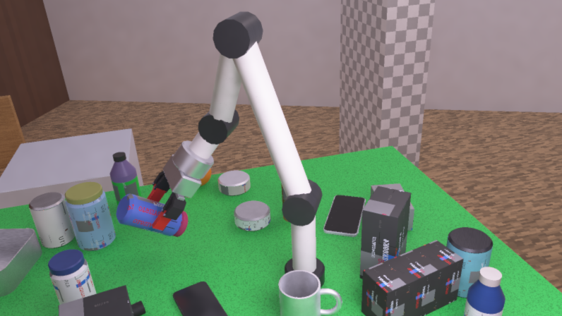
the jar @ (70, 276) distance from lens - 30.2 in
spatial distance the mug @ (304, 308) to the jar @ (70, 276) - 15.6 in
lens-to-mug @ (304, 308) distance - 29.8 in
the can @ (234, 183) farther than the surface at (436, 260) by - 15.6 in
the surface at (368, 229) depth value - 33.2 in
